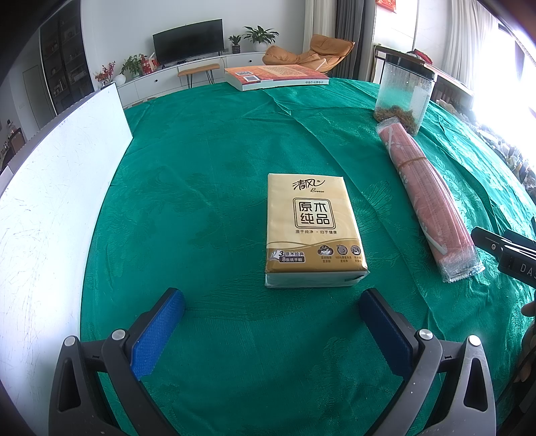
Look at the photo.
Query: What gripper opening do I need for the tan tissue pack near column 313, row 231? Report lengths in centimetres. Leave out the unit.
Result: 5.1
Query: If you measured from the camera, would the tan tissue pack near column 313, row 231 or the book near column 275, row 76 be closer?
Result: tan tissue pack
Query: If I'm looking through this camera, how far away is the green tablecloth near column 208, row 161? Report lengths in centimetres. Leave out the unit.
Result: 18.8
